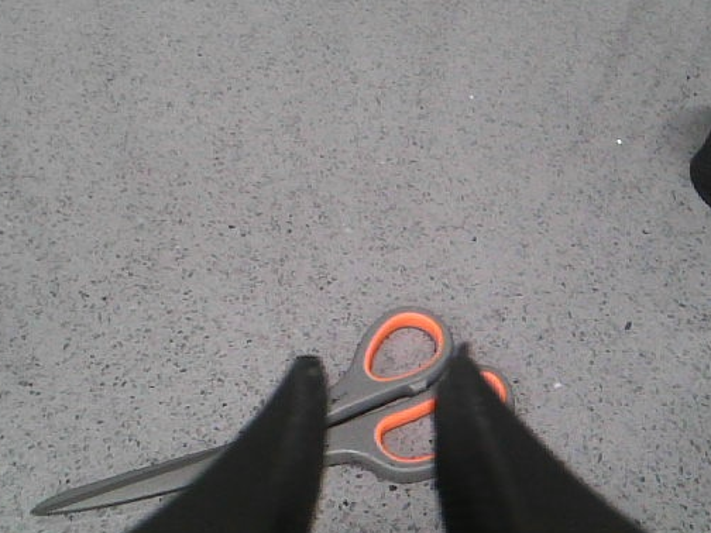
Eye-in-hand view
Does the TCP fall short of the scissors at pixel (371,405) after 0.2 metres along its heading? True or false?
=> False.
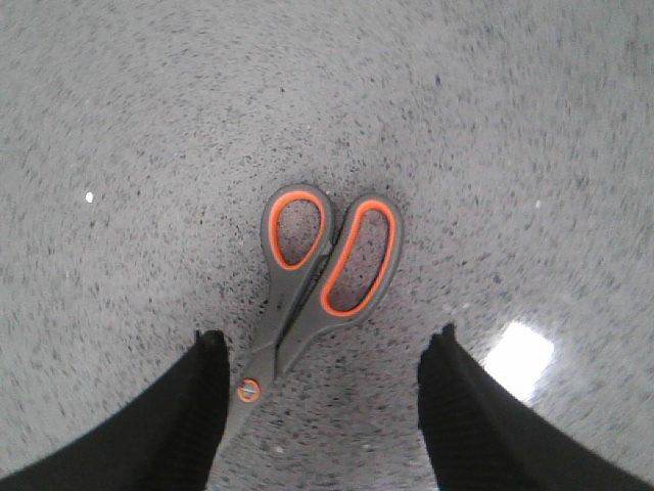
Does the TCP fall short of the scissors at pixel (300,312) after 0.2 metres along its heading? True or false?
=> False.
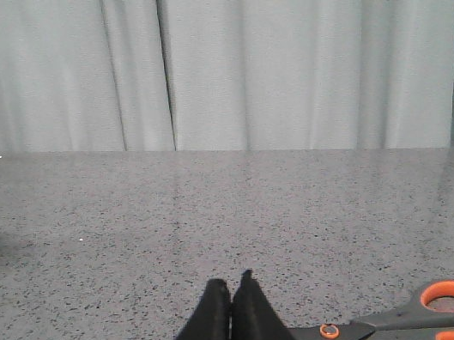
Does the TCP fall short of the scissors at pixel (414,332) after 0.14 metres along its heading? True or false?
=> False.
